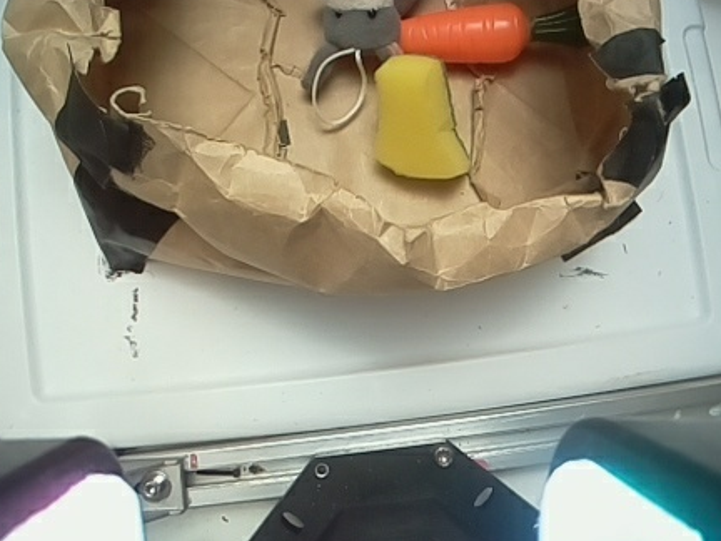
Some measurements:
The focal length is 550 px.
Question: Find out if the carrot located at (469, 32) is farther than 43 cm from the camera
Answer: No

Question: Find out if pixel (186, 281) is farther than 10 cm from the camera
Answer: Yes

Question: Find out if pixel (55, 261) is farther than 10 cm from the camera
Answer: Yes

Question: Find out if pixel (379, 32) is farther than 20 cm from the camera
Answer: Yes

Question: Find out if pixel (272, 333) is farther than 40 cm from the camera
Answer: No

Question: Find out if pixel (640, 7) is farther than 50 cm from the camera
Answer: No

